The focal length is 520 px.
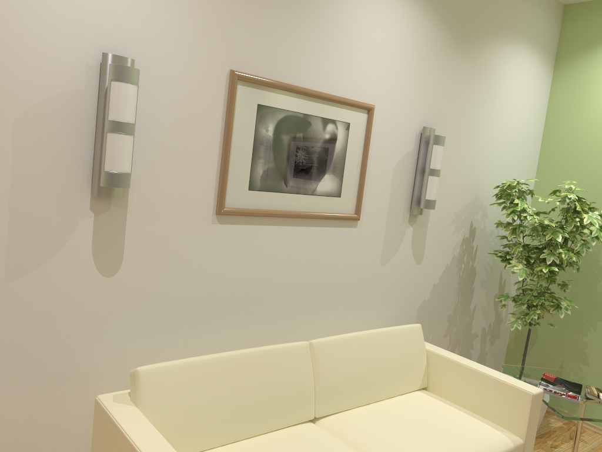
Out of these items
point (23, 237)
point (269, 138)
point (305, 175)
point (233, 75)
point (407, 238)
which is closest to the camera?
point (23, 237)

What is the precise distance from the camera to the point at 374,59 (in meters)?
3.06

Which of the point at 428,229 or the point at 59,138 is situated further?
the point at 428,229

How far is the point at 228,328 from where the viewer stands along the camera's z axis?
2.72 meters

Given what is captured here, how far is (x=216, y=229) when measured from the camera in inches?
101

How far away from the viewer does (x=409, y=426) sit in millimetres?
2655

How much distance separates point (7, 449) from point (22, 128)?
4.25 ft

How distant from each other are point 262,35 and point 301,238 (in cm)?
109

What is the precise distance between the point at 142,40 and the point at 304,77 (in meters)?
0.89

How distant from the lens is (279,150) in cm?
274

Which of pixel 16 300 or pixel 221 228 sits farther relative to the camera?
pixel 221 228

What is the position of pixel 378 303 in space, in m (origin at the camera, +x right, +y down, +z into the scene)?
(0.51, 0.51, 3.44)

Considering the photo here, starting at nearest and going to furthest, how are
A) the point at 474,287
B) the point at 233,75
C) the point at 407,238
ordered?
1. the point at 233,75
2. the point at 407,238
3. the point at 474,287

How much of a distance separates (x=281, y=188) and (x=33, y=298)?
1.29 meters

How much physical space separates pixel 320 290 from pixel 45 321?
4.94 feet

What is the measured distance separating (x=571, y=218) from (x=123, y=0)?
126 inches

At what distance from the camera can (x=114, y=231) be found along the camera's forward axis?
226 centimetres

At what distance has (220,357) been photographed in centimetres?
233

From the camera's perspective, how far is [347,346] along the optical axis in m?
2.81

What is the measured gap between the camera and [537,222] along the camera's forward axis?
161 inches

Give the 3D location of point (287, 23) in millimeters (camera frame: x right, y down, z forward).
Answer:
(-67, -1026, 2648)

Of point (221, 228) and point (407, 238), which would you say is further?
point (407, 238)

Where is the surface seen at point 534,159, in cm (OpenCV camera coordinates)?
(198, -56, 443)
